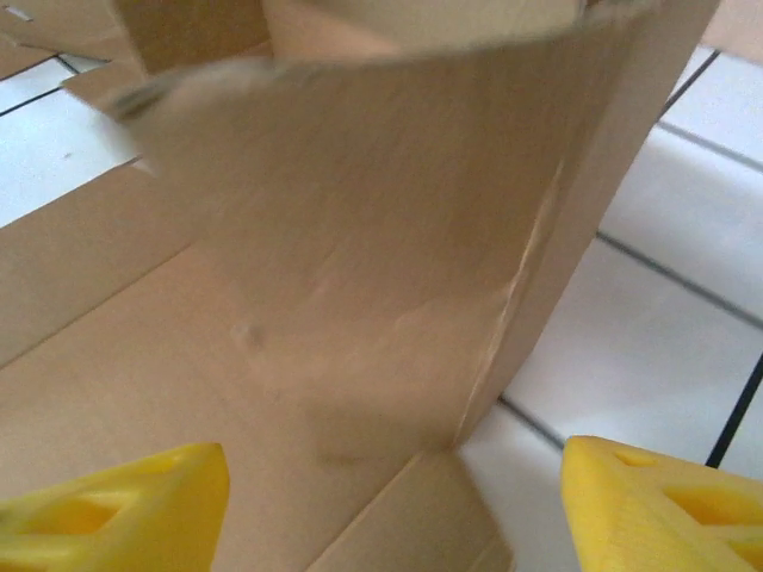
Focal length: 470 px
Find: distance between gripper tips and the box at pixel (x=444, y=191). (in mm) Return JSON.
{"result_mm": 57}
